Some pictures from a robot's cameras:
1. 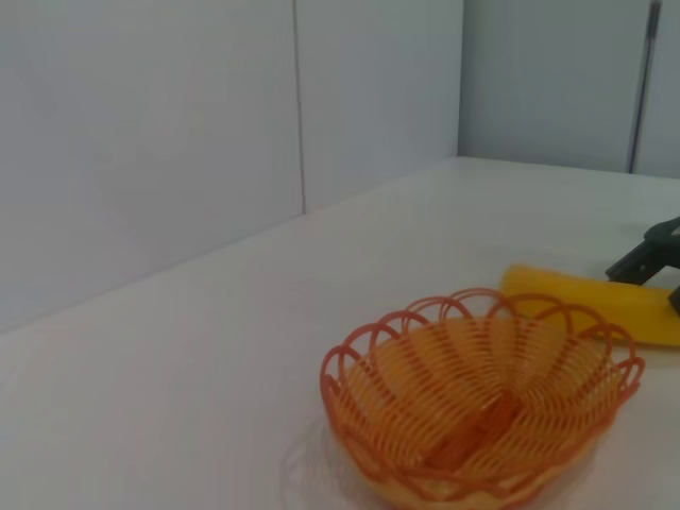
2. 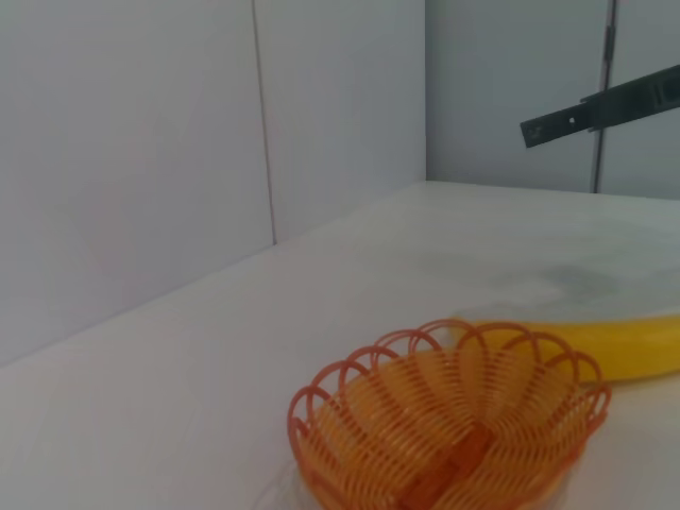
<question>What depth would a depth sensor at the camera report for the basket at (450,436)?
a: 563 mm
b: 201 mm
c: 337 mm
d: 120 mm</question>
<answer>c: 337 mm</answer>
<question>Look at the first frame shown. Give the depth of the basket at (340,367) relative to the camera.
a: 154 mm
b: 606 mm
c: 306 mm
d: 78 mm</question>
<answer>c: 306 mm</answer>
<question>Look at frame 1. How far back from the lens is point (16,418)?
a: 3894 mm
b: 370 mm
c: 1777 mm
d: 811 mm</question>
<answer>b: 370 mm</answer>
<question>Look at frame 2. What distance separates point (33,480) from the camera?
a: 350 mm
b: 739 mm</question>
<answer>a: 350 mm</answer>
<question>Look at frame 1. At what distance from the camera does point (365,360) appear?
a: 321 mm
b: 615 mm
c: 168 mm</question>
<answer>a: 321 mm</answer>
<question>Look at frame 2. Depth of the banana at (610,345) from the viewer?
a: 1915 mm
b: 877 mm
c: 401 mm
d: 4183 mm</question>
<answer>c: 401 mm</answer>
